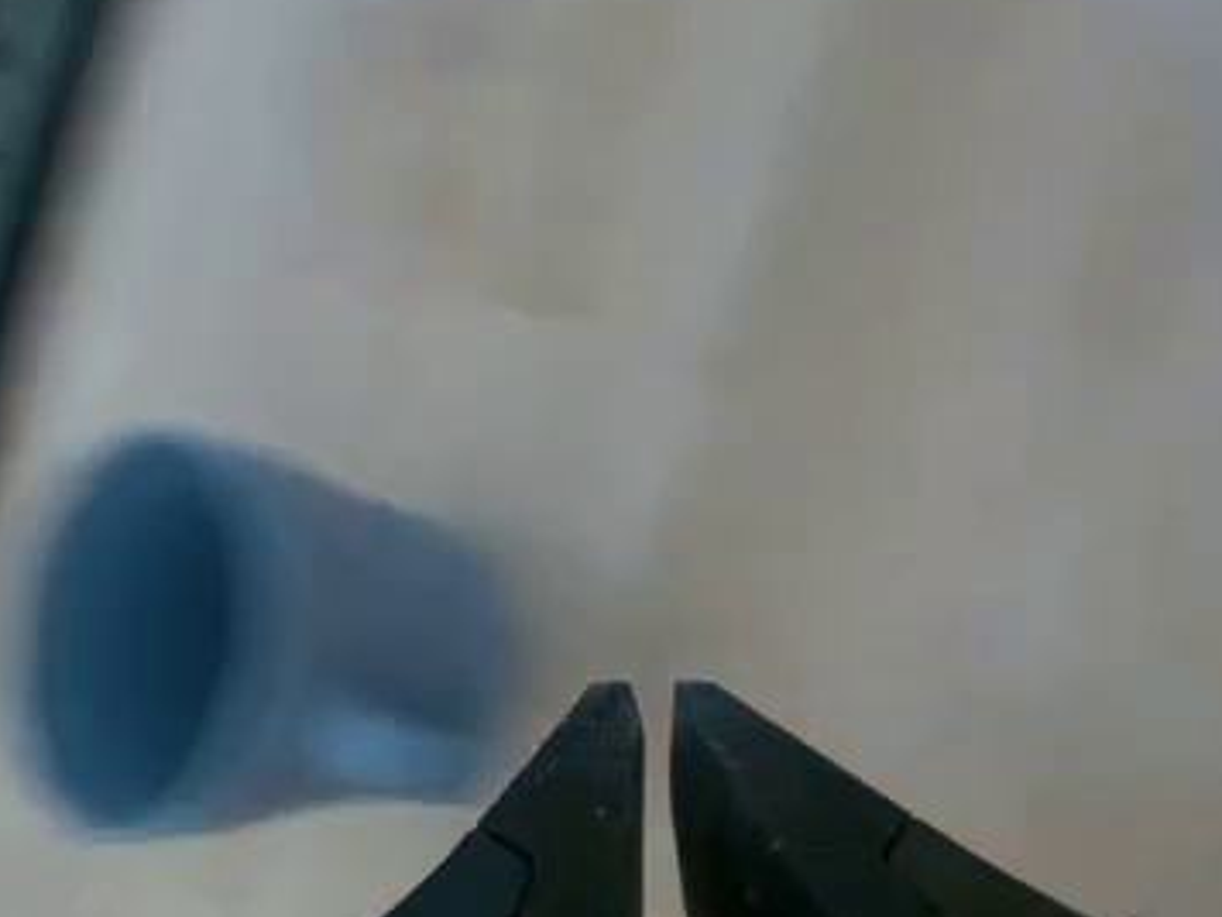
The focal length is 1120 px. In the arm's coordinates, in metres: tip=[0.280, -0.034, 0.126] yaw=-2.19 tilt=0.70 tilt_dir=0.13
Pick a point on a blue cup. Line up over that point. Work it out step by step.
Blue cup: at (269, 647)
Where the gripper would land: (930, 696)
Gap right in the picture ≈ -0.103 m
Gap up in the picture ≈ 0.010 m
Picture right, in the arm's axes = (cos(yaw), sin(yaw)) = (cos(-2.19), sin(-2.19)) = (-0.580, -0.814)
Picture up, in the arm's axes = (-sin(yaw), cos(yaw)) = (0.814, -0.580)
Move = gap right × picture right + gap up × picture up = -0.103 × (-0.580, -0.814) + 0.010 × (0.814, -0.580) = (0.068, 0.078) m
Target = tip + move = (0.280, -0.034) + (0.068, 0.078) = (0.348, 0.044) m
Length of the move = √(0.068² + 0.078²) = 0.103 m
Already lined up (within 0.02 m)? 0.103 ≥ 0.02, so no
